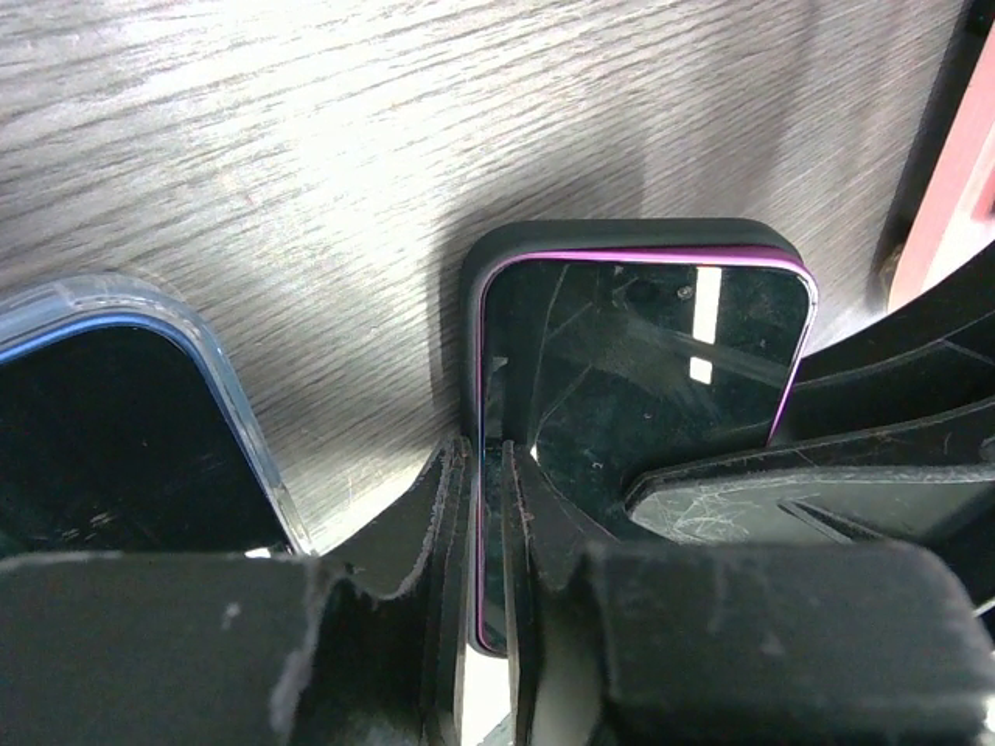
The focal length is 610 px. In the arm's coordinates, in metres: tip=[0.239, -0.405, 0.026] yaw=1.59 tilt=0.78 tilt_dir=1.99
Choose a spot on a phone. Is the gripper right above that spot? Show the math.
Phone: at (633, 345)
Spot straight below the gripper: (455, 429)
Gap right in the image ≈ 0.024 m
Gap up in the image ≈ 0.031 m
Image right, in the arm's axes = (cos(yaw), sin(yaw)) = (cos(1.59), sin(1.59)) = (-0.019, 1.000)
Image up, in the arm's axes = (-sin(yaw), cos(yaw)) = (-1.000, -0.019)
Move = gap right × image right + gap up × image up = 0.024 × (-0.019, 1.000) + 0.031 × (-1.000, -0.019) = (-0.031, 0.023) m
Target = tip + move = (0.239, -0.405) + (-0.031, 0.023) = (0.208, -0.382) m
Distance to move = √((-0.031)² + 0.023²) = 0.039 m
Lined up (within 0.02 m)? 0.039 ≥ 0.02, so no
